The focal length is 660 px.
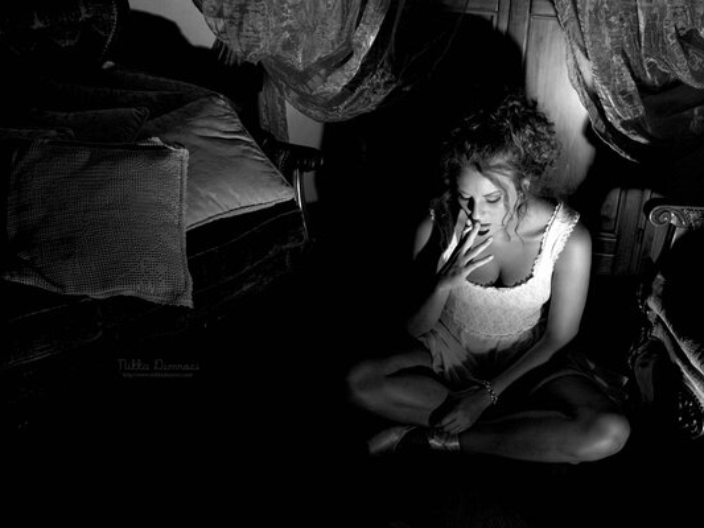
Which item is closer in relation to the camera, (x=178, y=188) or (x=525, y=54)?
(x=178, y=188)

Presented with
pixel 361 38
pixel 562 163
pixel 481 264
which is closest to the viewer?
pixel 481 264

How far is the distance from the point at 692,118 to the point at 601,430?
101cm

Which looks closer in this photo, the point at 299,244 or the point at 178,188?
the point at 178,188

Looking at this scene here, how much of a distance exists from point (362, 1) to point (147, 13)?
1141 mm

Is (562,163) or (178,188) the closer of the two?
(178,188)

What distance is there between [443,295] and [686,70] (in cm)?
89

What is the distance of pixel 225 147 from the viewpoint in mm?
2074

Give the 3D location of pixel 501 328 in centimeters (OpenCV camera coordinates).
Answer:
(39, 17, 170)

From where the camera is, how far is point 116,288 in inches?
66.3

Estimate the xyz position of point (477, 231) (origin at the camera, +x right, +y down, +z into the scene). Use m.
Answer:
(0.30, -0.08, 1.58)

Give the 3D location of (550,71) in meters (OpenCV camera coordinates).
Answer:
(0.67, -0.65, 2.21)

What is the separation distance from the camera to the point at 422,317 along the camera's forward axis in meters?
1.70

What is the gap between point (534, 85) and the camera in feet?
7.32

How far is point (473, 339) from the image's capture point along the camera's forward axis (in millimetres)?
1739

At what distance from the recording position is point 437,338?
175 cm

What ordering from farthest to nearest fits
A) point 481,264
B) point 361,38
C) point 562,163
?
point 562,163
point 361,38
point 481,264

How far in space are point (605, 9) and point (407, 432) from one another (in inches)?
47.0

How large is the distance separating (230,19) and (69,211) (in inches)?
29.1

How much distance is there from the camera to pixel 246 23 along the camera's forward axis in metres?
1.93

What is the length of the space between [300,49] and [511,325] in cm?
102

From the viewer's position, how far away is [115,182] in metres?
1.74

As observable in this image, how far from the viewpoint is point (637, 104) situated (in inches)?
72.1
